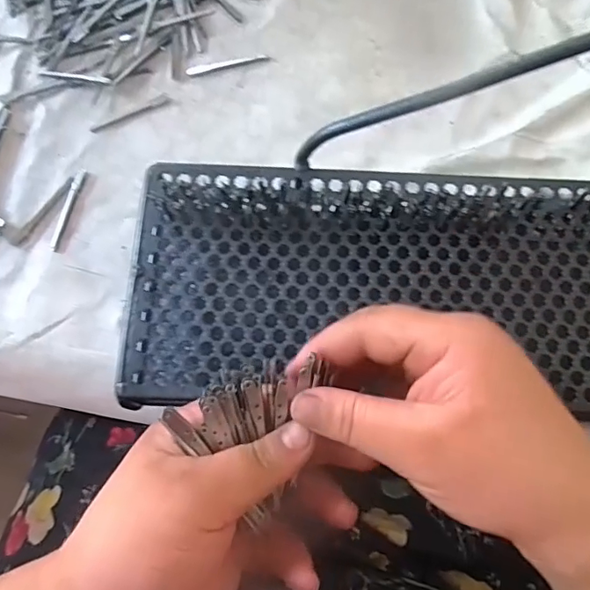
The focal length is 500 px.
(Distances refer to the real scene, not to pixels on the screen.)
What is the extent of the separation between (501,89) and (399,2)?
11.6 centimetres

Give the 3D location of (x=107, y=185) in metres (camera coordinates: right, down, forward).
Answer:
(-0.146, -0.085, 0.394)

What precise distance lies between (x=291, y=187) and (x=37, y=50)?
0.909 feet

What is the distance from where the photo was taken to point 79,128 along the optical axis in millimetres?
403

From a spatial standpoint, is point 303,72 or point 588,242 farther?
point 303,72

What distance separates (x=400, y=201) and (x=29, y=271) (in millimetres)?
269

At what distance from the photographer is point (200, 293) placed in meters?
0.29

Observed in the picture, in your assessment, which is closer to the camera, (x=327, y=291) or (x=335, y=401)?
(x=335, y=401)

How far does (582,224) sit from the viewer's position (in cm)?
30.9

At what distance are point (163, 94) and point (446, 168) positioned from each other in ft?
0.77

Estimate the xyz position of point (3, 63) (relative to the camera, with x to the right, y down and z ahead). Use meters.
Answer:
(-0.241, -0.192, 0.418)

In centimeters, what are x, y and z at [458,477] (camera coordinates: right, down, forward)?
(5.9, 6.5, 18.1)

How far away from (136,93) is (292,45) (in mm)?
135

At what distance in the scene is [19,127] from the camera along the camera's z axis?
402mm

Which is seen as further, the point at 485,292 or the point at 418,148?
the point at 418,148

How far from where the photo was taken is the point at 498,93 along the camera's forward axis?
41.4 centimetres

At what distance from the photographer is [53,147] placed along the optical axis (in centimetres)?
39.8

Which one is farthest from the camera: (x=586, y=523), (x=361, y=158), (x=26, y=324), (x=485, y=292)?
(x=361, y=158)

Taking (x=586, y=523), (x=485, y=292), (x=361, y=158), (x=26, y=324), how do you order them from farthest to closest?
1. (x=361, y=158)
2. (x=26, y=324)
3. (x=485, y=292)
4. (x=586, y=523)

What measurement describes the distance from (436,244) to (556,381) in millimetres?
102

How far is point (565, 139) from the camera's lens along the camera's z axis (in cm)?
40.1

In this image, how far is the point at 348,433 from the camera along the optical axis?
0.20 meters

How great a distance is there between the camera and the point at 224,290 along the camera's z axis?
296 mm
